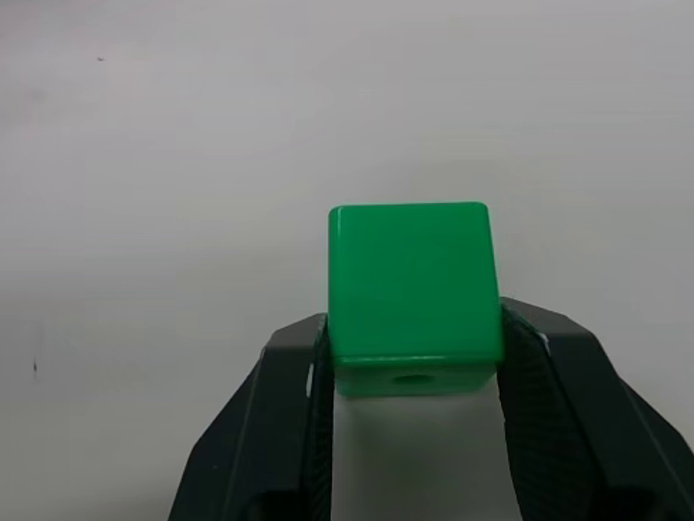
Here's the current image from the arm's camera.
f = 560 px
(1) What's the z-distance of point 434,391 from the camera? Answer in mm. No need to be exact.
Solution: Around 97 mm.
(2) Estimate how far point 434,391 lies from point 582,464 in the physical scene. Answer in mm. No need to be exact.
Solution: About 39 mm.
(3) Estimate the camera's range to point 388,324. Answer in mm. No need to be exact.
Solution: Around 84 mm.
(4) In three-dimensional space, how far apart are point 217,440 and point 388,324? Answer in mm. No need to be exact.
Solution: About 31 mm.
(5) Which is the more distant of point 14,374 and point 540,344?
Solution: Point 14,374, I'd say.
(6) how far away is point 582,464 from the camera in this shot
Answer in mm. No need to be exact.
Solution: Around 59 mm.
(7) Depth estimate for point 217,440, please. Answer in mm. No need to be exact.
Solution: Around 64 mm.
